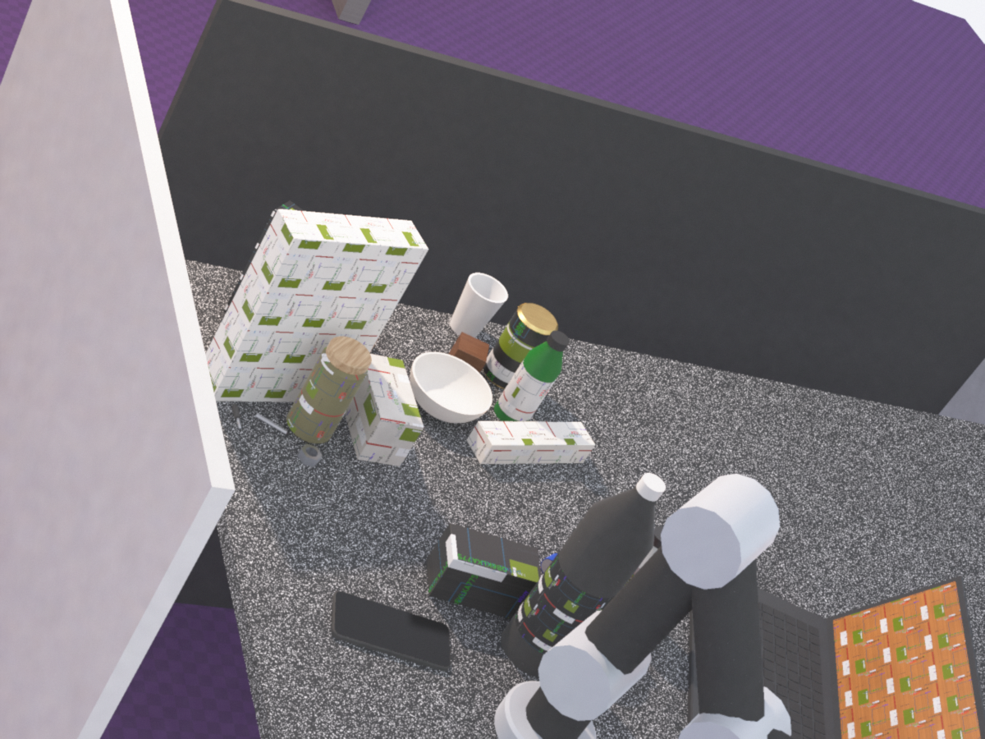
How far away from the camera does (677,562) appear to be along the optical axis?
1.95m

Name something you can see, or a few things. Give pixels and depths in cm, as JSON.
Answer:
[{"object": "box", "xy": [309, 300], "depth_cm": 230.7}, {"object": "nut", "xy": [309, 455], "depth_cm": 237.6}]

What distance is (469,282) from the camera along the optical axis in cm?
270.3

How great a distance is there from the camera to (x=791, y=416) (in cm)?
301.9

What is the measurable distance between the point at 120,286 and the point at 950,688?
1256mm

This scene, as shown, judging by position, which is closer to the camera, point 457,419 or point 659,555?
point 659,555

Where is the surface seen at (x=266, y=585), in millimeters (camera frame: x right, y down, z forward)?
(-268, 256, 2163)

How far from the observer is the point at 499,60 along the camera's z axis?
569.8 centimetres

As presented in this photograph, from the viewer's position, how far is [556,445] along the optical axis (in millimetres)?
2580

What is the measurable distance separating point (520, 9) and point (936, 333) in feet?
9.74

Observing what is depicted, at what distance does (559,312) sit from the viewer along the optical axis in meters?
3.11

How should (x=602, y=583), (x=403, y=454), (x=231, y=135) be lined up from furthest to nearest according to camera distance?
1. (x=231, y=135)
2. (x=403, y=454)
3. (x=602, y=583)

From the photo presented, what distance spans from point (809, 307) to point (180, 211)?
1.16m

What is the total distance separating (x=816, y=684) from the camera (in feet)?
8.18

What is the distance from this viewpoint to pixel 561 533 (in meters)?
2.50

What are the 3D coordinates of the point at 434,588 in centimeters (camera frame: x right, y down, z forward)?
(-7.2, 27.2, 227.2)

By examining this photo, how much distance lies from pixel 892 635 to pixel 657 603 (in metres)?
0.66
